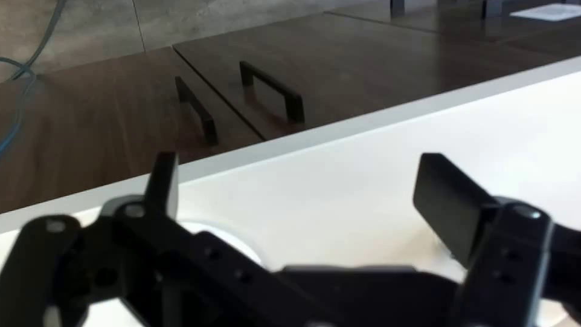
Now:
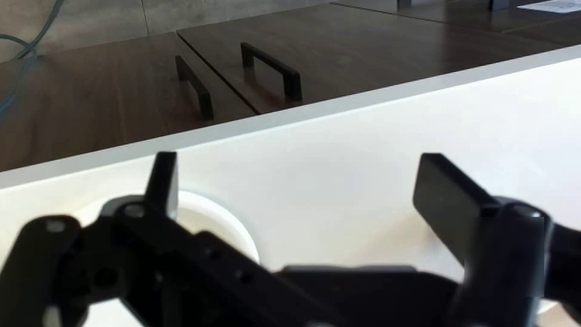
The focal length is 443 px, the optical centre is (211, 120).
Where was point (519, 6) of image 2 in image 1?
[512, 13]
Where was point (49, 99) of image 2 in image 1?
[51, 124]
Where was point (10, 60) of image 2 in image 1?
[6, 80]
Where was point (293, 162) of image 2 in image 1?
[300, 187]
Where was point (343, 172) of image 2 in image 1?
[350, 194]
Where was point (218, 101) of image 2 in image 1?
[221, 125]
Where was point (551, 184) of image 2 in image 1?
[553, 194]
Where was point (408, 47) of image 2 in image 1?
[405, 60]
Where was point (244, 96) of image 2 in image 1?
[245, 117]
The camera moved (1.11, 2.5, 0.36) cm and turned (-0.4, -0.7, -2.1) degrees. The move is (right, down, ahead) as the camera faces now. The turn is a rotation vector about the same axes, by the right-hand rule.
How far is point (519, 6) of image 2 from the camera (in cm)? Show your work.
Same point in image 1: (512, 13)
Lens distortion: small
Without the rotation = (512, 13) rotated by (0.4, 0.7, 2.1) degrees = (524, 20)
Shift in y = 20 - 6 = 14 px
Pixels from centre = 20 - 120 = -100 px
Depth = (focal length * move down - pixels from centre * move ahead) / shift = (443 * 2.5 - (-100) * 0.36) / 14 = (1107.5 - (-36)) / 14 = 1143.5 / 14 = 81.7 cm
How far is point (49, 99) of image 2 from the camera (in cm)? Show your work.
Same point in image 1: (51, 124)
Lens distortion: small
Without the rotation = (51, 124) rotated by (0.4, 0.7, 2.1) degrees = (57, 115)
Shift in y = 115 - 99 = 16 px
Pixels from centre = 115 - 120 = -5 px
Depth = (focal length * move down - pixels from centre * move ahead) / shift = (443 * 2.5 - (-5) * 0.36) / 16 = (1107.5 - (-1.8)) / 16 = 1109.3 / 16 = 69.3 cm
